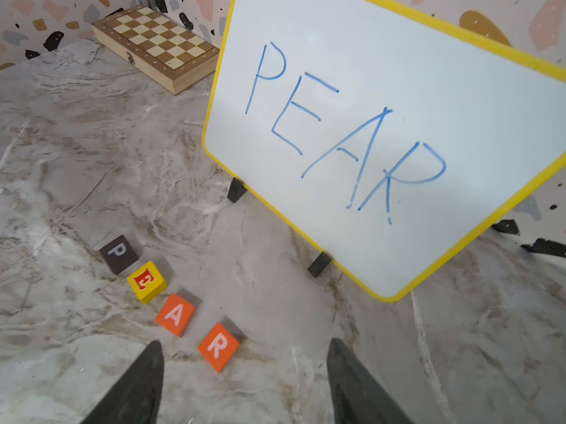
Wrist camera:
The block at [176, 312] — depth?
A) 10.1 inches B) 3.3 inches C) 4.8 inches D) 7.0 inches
A
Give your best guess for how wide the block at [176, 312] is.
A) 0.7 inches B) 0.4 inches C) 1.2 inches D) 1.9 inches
C
